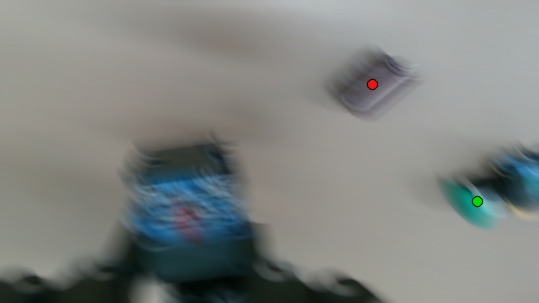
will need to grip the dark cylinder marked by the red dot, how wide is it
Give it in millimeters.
31 mm

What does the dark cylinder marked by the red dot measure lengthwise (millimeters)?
55 mm

